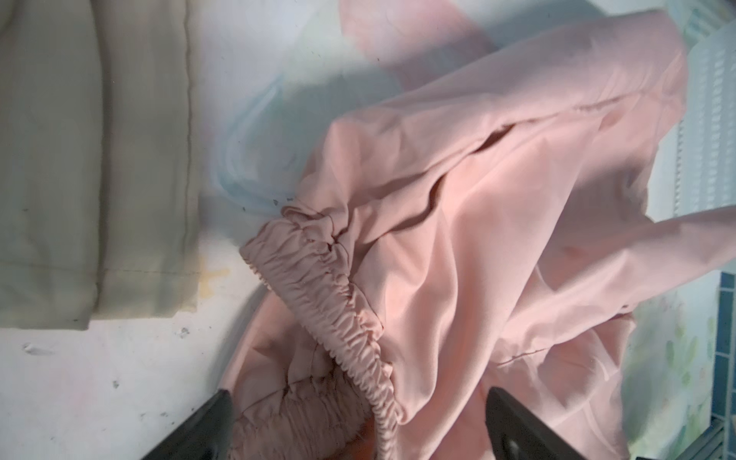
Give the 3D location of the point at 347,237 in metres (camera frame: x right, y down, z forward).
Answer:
(-0.006, -0.006, 0.137)

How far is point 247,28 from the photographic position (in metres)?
0.144

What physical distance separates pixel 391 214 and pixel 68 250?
152 mm

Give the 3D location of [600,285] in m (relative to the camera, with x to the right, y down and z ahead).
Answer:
(0.196, 0.027, 0.209)

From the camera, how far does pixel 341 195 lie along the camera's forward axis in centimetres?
13.7

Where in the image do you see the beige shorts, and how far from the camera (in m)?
(91, 159), 0.117 m

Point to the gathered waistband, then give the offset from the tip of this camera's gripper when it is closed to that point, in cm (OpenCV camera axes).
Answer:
(342, 318), offset (-0.7, -2.1, 2.5)

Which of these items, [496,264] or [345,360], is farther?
[496,264]

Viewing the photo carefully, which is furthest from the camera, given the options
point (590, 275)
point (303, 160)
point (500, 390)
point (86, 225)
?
point (590, 275)

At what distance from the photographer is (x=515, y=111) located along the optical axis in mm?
154

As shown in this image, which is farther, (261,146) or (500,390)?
(261,146)

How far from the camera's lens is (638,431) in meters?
0.395

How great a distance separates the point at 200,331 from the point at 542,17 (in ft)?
1.228

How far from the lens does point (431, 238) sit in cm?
15.1

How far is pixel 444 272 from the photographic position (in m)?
0.158

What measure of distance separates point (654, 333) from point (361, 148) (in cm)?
56.4

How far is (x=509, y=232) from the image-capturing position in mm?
177

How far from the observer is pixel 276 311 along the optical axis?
15.6 cm

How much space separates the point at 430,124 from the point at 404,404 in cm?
14.1
